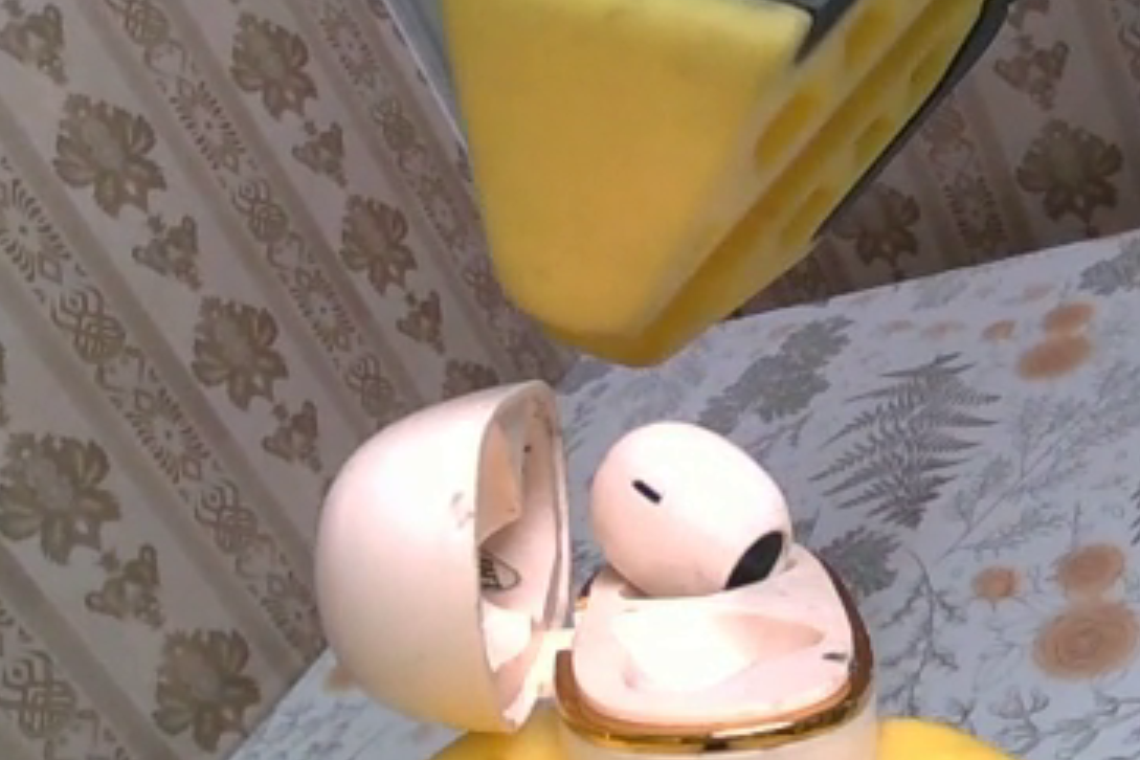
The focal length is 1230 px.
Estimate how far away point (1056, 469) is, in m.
0.547
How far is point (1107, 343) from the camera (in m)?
0.622
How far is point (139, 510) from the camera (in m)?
0.672
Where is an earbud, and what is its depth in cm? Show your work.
Position in the image: (689, 519)
Opposite edges: (591, 510), (786, 510)
Size in the image = 786 - 591 = 195 px
True size ≈ 1.4 cm
Depth = focal length * true size / size in the image = 1230 * 1.4 / 195 = 8.8 cm
